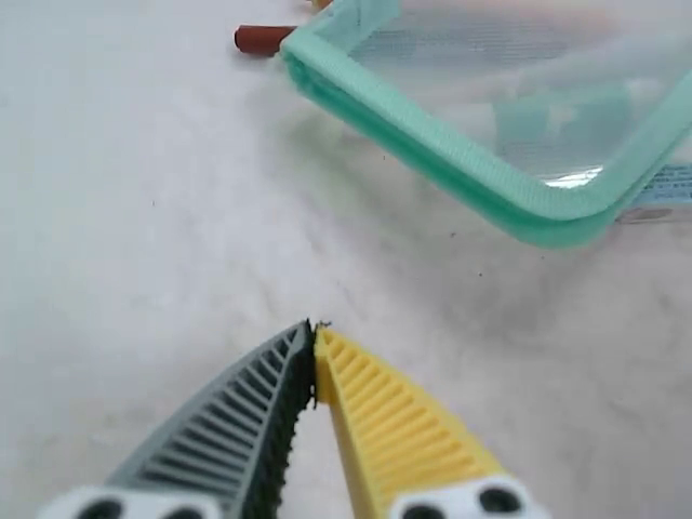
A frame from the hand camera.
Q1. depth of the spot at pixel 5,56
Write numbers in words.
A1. Two hundred sixty millimetres.

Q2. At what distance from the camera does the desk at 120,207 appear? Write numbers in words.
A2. Two hundred fourteen millimetres.

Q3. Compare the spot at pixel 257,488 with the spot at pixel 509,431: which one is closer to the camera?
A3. The spot at pixel 257,488.

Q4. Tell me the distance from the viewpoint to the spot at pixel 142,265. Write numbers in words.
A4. Two hundred one millimetres.

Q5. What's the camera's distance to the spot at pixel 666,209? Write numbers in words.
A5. One hundred seventy-four millimetres.

